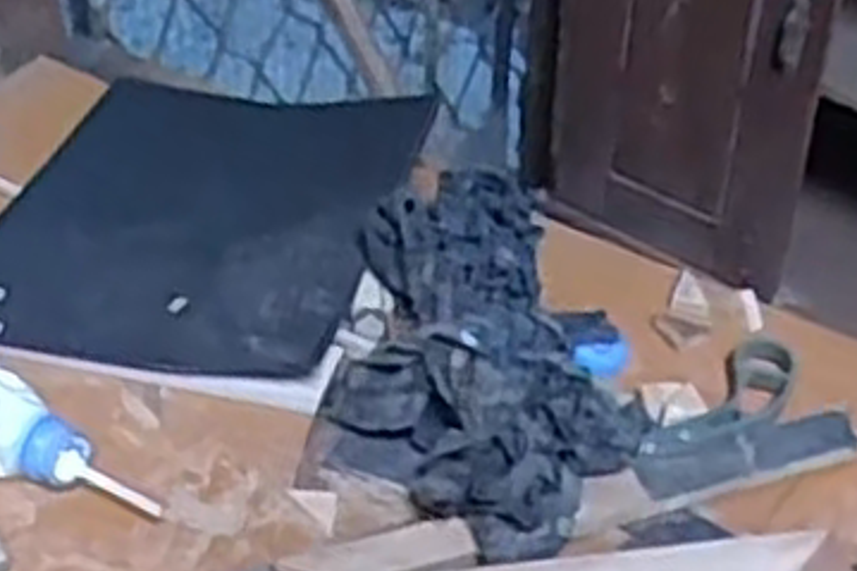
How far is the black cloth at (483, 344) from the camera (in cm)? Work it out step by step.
Opposite edges: (376, 209), (558, 551)
Real size: about 19.8 cm
Size in the image = sqrt((558 - 376)^2 + (551 - 209)^2) = 387 px
Focal length: about 1520 px
Depth = focal length * real size / size in the image = 1520 * 19.8 / 387 = 77.8 cm
